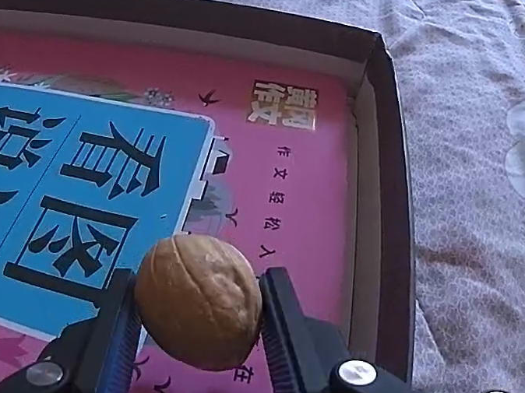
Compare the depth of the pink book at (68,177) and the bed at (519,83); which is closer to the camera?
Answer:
the pink book
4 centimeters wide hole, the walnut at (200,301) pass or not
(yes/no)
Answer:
yes
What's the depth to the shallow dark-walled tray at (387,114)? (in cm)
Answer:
18.5 centimeters
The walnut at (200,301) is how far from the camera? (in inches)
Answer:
3.9 inches
